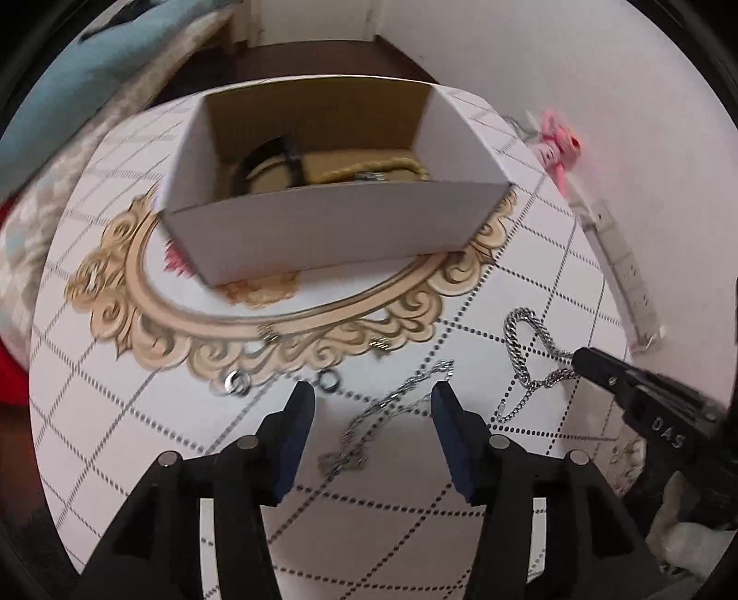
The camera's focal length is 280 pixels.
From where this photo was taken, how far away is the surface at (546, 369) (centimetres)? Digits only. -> 17
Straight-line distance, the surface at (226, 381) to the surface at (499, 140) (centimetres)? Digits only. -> 36
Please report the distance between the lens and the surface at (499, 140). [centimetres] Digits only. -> 27
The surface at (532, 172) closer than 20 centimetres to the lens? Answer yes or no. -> no
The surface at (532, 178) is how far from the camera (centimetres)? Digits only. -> 25
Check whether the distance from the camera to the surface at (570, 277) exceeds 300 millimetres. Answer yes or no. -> no
